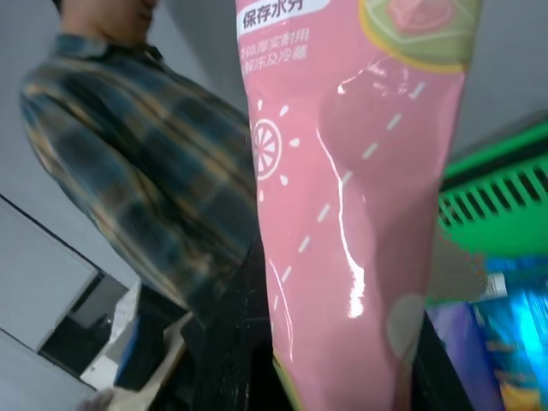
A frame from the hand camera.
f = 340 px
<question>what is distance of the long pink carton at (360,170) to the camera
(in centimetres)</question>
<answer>roughly 5.4 centimetres</answer>
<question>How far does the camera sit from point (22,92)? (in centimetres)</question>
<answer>roughly 50.9 centimetres</answer>
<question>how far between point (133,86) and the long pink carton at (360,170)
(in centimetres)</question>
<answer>roughly 59.8 centimetres</answer>
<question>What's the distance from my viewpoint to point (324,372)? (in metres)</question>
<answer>roughly 0.059 metres</answer>
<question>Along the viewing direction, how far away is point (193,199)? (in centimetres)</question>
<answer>roughly 56.4 centimetres</answer>
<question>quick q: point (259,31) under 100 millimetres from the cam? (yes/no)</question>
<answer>yes</answer>
